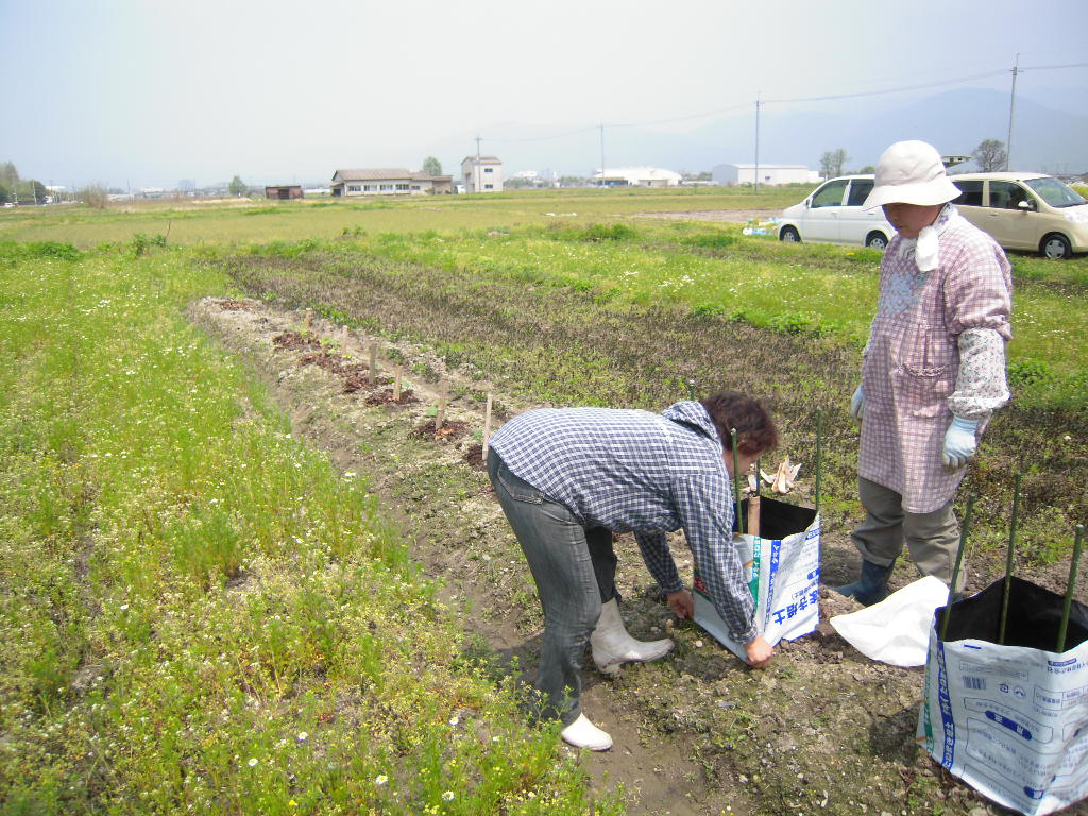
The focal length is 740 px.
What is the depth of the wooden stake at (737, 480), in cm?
260.0
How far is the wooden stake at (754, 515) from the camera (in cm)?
281.1
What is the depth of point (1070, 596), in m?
2.00
